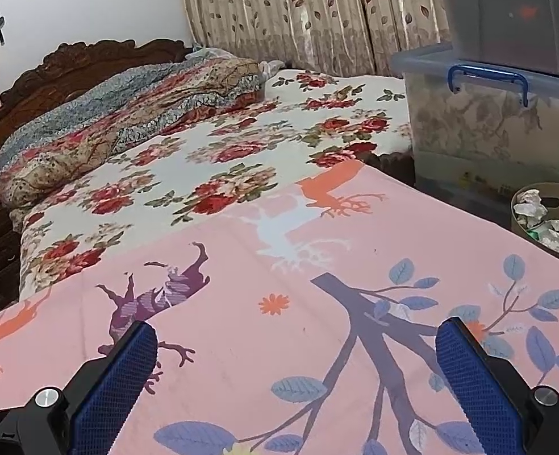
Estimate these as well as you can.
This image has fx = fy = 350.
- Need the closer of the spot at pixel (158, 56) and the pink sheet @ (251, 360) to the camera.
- Between the spot at pixel (158, 56) and the pink sheet @ (251, 360), the one that comes first in depth is the pink sheet @ (251, 360).
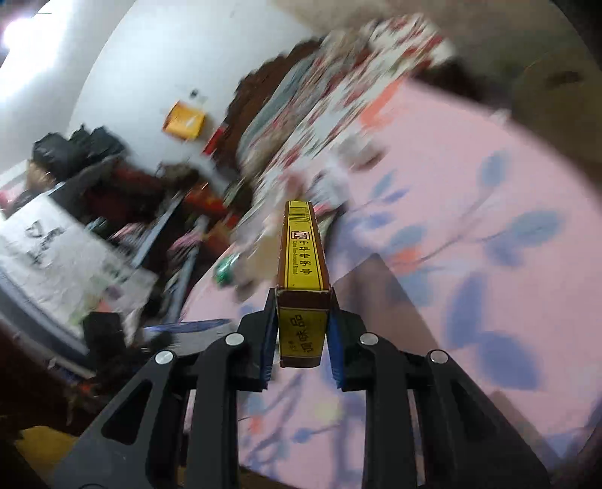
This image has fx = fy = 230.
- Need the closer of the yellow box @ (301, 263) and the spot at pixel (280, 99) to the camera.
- Between the yellow box @ (301, 263) and the spot at pixel (280, 99), the one that comes first in depth is the yellow box @ (301, 263).
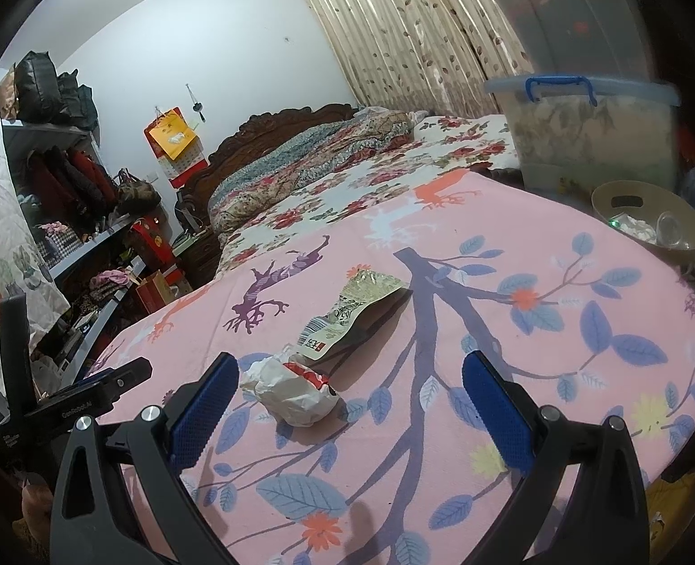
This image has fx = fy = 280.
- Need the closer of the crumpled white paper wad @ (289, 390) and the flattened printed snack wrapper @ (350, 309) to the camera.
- Between the crumpled white paper wad @ (289, 390) and the flattened printed snack wrapper @ (350, 309), the one that comes first in depth is the crumpled white paper wad.
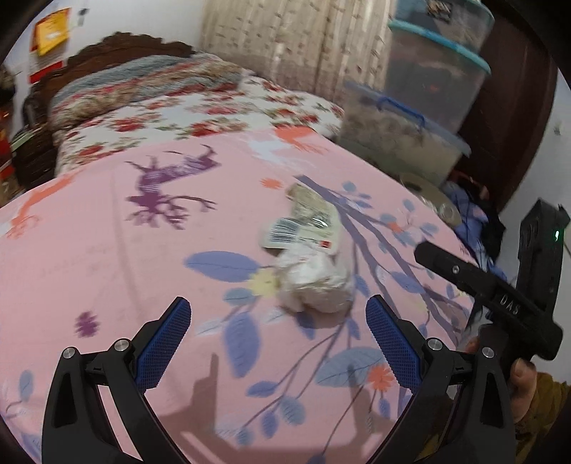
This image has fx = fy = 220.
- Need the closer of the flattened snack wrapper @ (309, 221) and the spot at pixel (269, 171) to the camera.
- Between the flattened snack wrapper @ (309, 221) and the spot at pixel (269, 171), the one that comes first in depth is the flattened snack wrapper @ (309, 221).
